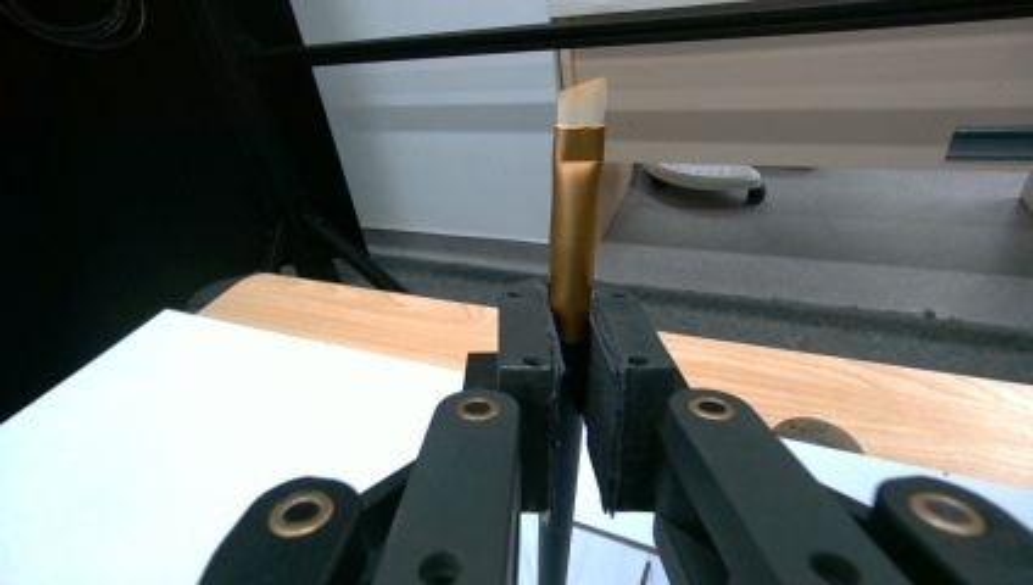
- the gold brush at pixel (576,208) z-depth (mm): 90
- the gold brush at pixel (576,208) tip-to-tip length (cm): 4.4
